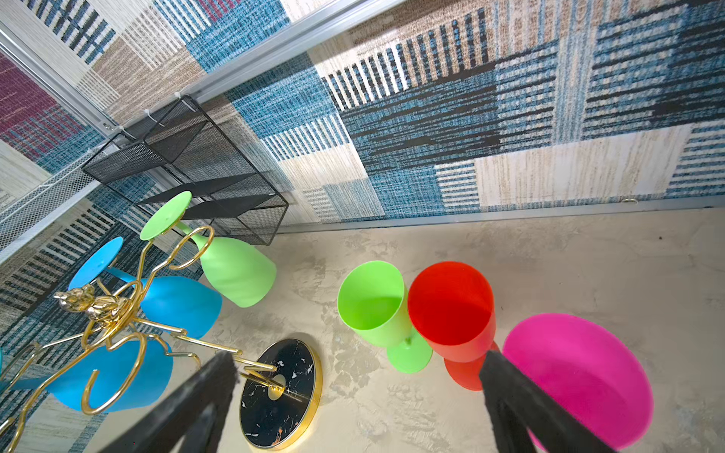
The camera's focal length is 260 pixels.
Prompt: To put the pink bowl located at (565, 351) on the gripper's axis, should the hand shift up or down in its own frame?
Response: Down

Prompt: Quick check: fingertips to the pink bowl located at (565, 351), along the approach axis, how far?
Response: 89 mm

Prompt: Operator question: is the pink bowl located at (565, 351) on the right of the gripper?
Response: Yes

